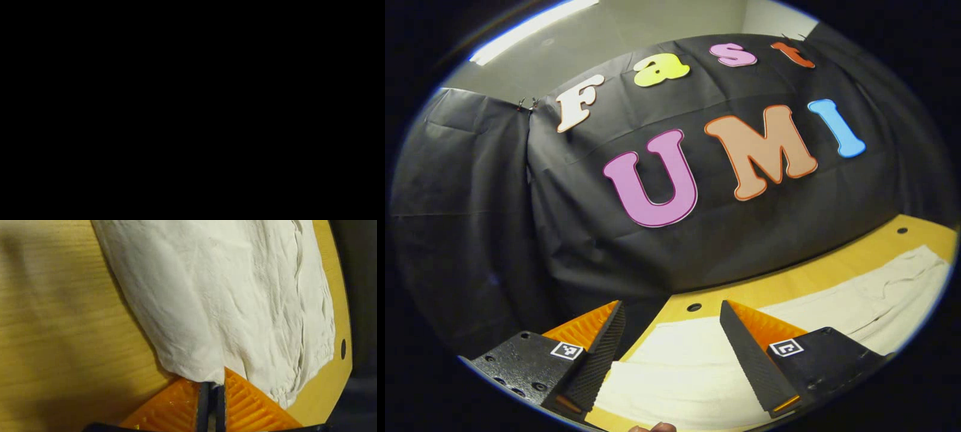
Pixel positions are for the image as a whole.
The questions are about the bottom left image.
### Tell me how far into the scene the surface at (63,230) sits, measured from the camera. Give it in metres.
0.095

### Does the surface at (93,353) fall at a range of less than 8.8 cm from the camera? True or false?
False.

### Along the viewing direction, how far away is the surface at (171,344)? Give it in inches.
5.1

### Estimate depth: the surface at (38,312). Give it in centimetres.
9.3

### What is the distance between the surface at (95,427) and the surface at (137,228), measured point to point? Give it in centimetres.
10.9

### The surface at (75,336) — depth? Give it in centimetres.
10.6

